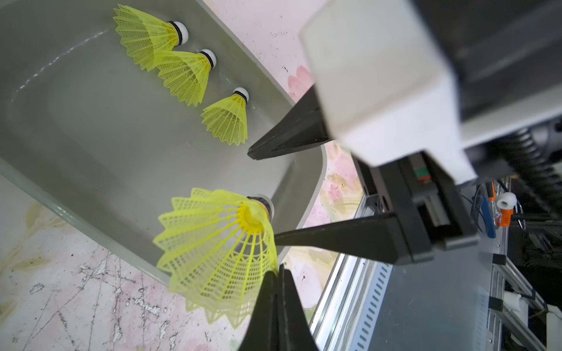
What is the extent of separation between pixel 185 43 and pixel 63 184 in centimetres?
22.4

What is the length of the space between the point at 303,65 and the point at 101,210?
1.248 feet

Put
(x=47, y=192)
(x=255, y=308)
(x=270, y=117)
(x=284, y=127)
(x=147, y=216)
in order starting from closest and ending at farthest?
(x=255, y=308) → (x=284, y=127) → (x=47, y=192) → (x=147, y=216) → (x=270, y=117)

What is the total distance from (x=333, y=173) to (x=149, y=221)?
305mm

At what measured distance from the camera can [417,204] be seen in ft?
0.320

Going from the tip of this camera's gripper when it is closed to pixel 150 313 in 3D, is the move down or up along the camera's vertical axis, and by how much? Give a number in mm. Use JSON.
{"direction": "down", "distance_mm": 105}

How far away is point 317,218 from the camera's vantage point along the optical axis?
34.9 cm

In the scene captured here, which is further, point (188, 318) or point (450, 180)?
point (188, 318)

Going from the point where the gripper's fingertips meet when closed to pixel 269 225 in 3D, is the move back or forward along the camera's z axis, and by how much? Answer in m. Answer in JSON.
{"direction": "forward", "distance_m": 0.018}

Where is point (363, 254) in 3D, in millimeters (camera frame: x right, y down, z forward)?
(44, 39, 98)

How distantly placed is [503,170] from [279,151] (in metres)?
0.127

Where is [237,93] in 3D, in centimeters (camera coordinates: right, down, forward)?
(-5.8, -10.6, 28.9)

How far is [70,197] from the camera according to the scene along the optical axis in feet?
0.600

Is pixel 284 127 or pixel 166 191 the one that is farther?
pixel 166 191

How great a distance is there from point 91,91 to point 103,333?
254 millimetres

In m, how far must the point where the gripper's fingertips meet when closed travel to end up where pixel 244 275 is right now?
0.021

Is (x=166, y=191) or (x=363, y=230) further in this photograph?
(x=166, y=191)

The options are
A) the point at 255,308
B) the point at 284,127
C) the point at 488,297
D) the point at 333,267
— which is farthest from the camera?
the point at 488,297

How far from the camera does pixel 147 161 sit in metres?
0.249

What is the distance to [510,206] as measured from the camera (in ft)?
2.009

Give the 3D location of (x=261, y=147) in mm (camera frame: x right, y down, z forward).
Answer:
(-11, -16, 143)

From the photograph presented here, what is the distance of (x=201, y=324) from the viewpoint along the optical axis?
0.819 ft

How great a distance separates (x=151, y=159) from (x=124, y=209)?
0.063m

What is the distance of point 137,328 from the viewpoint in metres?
0.223

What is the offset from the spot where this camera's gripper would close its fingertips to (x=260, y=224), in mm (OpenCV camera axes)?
(-9, -21, 23)

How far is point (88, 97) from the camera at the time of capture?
0.761ft

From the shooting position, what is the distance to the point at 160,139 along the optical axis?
0.850 feet
